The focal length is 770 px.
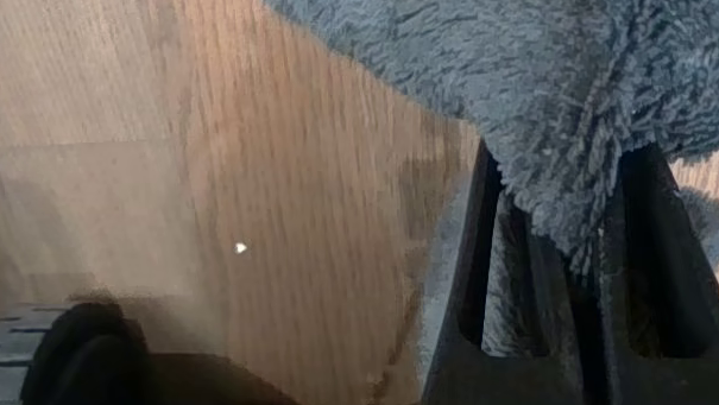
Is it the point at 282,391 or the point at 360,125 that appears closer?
the point at 360,125

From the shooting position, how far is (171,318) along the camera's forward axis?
610mm

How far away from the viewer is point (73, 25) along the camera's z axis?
0.52m

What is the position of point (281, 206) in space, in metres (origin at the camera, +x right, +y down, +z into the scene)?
(-0.051, 0.002, 0.550)

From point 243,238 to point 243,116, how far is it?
0.09 metres

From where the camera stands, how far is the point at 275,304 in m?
0.59

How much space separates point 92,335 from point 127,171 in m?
0.12

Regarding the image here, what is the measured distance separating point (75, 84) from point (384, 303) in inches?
10.01

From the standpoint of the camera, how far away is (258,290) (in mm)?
584

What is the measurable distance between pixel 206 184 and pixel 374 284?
0.444 ft

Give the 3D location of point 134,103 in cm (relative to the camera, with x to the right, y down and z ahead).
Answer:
(-14.4, -6.6, 53.8)

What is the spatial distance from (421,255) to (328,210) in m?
0.07

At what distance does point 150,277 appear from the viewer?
1.961 feet

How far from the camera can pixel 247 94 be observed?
1.701 feet

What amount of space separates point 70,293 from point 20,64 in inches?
6.88

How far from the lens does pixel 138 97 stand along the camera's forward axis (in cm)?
53.6

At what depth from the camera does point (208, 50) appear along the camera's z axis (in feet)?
1.68

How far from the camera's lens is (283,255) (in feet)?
1.86

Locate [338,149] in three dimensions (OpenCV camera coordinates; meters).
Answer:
(-0.012, -0.036, 0.522)
